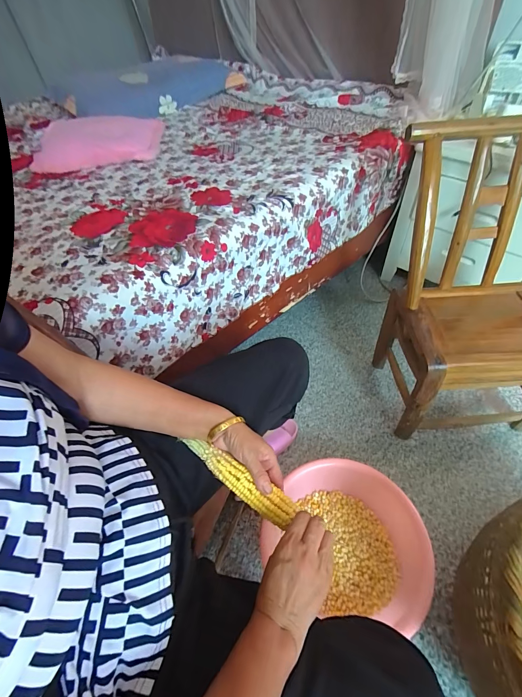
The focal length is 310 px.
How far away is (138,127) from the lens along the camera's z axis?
1.096 meters

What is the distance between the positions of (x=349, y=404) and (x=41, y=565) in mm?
834

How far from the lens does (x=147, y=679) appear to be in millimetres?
297

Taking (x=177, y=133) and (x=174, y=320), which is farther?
(x=177, y=133)

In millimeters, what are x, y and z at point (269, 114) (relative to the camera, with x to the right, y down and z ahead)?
(30, -862, 1157)

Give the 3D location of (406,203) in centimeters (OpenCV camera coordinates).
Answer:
(50.1, -49.8, 108.2)

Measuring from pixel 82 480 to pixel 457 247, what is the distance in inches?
32.95

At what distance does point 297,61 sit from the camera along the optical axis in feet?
4.105

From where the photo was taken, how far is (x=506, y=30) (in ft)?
2.968

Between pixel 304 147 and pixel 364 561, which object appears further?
pixel 304 147

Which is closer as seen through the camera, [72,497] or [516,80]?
[72,497]

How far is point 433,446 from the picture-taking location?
84.1 centimetres

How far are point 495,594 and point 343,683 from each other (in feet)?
0.843

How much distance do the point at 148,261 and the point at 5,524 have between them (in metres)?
0.507

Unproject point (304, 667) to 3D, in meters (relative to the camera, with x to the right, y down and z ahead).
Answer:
(0.044, 0.320, 0.315)

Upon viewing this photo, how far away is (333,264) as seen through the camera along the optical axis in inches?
40.43

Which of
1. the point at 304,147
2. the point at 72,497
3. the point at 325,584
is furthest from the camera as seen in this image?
the point at 304,147

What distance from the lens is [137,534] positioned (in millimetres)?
309

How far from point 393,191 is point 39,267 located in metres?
1.068

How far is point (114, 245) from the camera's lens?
2.143 ft

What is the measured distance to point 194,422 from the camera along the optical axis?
1.437 feet

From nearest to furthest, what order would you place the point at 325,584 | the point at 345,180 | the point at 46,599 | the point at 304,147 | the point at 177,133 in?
the point at 46,599, the point at 325,584, the point at 345,180, the point at 304,147, the point at 177,133

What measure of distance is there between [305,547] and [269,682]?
111 millimetres
